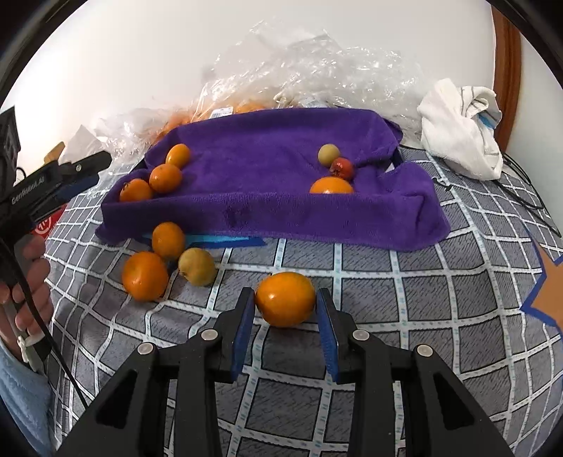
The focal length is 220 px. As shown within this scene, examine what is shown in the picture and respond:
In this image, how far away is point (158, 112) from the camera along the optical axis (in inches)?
14.06

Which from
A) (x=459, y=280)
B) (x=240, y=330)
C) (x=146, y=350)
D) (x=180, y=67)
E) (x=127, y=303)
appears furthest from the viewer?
(x=180, y=67)

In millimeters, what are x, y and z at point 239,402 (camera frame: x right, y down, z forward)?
(-26, 92, 94)

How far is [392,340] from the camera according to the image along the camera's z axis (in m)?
0.107

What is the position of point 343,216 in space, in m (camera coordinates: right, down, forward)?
(0.040, -0.016, 0.148)

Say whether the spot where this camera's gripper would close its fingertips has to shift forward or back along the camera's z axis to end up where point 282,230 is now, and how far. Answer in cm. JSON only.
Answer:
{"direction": "forward", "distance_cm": 3.4}

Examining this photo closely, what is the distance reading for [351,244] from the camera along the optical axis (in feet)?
0.517

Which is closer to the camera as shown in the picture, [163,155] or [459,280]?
[459,280]

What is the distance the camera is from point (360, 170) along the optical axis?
203mm

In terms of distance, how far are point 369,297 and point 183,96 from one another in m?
0.565

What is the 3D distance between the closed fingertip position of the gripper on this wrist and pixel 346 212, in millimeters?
70

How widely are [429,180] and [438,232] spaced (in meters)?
0.042

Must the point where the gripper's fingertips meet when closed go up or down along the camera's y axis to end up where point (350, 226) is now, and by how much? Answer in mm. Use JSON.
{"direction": "up", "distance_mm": 45}

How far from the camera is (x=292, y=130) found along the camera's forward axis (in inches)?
11.19

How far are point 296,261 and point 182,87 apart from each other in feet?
1.698

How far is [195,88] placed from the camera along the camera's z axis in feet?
1.267

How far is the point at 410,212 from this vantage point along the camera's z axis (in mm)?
133

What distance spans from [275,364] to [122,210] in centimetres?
20.7

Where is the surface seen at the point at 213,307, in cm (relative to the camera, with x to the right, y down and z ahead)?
(-5.0, 4.7, 13.7)

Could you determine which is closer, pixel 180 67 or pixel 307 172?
pixel 307 172

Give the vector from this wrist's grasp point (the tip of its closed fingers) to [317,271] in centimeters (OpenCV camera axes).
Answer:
(2.0, -1.4, 1.9)

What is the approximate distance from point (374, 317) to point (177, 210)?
0.171m

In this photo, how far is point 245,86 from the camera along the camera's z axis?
1.138ft

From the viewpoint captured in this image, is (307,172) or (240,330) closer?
(240,330)

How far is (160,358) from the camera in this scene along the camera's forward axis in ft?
0.210

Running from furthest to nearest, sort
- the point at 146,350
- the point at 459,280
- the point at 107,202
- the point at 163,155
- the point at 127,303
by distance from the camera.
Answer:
the point at 163,155
the point at 107,202
the point at 127,303
the point at 459,280
the point at 146,350

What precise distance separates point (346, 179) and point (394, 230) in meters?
0.076
